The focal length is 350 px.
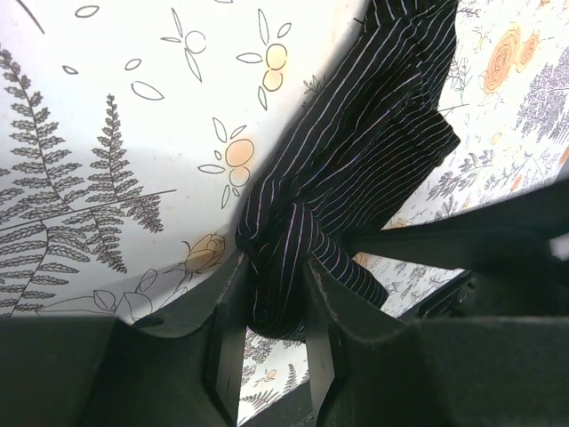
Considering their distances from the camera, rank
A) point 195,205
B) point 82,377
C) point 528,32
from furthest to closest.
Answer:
1. point 528,32
2. point 195,205
3. point 82,377

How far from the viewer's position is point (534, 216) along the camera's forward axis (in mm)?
144

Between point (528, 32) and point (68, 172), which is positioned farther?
point (528, 32)

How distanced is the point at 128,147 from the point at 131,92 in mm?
16

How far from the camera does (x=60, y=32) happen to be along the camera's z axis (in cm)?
8.3

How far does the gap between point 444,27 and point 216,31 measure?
0.383 feet

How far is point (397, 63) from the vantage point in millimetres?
150

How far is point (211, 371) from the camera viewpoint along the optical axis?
0.066 m

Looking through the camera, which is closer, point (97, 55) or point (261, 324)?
point (97, 55)

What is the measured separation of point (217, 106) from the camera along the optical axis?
0.387ft

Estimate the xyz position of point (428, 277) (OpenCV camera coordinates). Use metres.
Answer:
(0.153, 0.062, 0.351)

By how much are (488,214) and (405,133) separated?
0.174 feet

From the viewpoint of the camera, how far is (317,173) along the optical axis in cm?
14.7

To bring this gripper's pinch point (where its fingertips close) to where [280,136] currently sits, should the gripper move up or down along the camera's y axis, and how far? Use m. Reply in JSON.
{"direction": "up", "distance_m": 0.051}

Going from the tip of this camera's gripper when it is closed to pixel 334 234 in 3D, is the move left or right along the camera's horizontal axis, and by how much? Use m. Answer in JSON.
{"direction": "right", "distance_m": 0.030}

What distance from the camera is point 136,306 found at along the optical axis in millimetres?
135

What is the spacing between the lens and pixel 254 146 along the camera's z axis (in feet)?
0.446

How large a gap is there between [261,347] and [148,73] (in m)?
0.163

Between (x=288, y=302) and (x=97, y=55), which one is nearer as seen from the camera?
(x=97, y=55)

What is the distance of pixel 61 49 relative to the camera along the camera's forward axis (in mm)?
85

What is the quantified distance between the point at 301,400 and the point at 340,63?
25.8 centimetres

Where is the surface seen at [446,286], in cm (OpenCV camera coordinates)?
(20.1, 8.2, 41.2)

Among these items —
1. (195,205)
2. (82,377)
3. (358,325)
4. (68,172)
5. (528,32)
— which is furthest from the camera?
(528,32)

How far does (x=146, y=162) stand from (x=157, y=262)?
4.1cm

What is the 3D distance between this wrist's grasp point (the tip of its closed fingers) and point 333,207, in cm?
3.9

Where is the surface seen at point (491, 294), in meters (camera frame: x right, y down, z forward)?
(0.116, 0.042, 0.187)

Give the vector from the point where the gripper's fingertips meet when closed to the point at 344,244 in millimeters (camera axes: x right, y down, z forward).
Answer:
(36, -4, 33)
